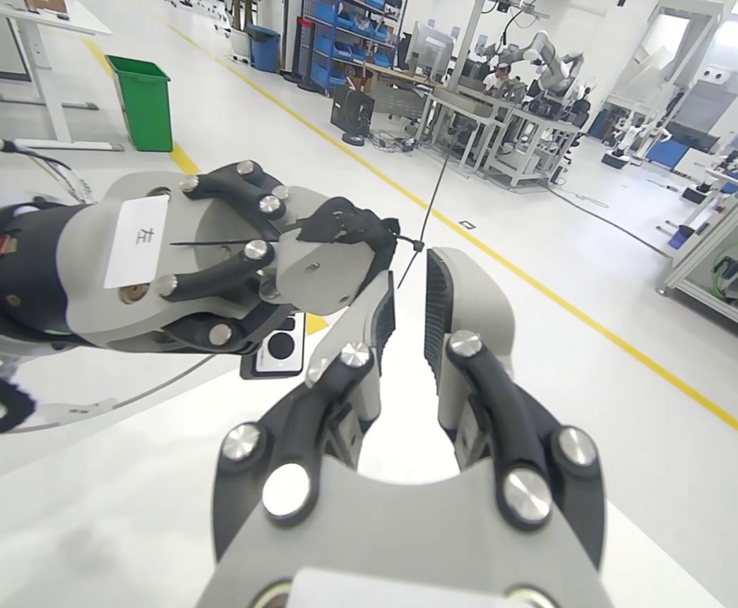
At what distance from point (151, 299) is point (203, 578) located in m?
0.290

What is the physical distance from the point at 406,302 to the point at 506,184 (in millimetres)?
2793

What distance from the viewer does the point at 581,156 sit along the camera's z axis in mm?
4930

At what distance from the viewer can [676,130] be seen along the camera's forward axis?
170.87 inches

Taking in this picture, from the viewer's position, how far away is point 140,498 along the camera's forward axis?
0.338 meters

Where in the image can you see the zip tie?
[433,199]

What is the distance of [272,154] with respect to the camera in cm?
258.1

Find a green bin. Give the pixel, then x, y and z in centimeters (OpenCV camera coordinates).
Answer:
(141, 102), at (-132.5, -120.9, 193.8)

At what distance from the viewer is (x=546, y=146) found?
11.197ft

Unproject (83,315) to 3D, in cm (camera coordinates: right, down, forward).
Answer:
(-10.9, 0.3, 14.0)

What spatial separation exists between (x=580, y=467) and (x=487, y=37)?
5.165 metres

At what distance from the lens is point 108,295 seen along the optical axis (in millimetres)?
138

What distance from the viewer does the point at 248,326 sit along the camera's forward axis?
15.2 cm

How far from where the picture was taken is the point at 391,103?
12.518 feet

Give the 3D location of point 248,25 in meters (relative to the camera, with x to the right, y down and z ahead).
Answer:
(-1.665, -3.917, 4.256)

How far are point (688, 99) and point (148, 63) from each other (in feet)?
22.388

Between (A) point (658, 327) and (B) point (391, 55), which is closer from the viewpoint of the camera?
(A) point (658, 327)

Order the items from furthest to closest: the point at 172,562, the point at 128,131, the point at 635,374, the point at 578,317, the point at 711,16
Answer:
the point at 711,16, the point at 128,131, the point at 578,317, the point at 635,374, the point at 172,562

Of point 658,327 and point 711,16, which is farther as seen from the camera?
point 711,16
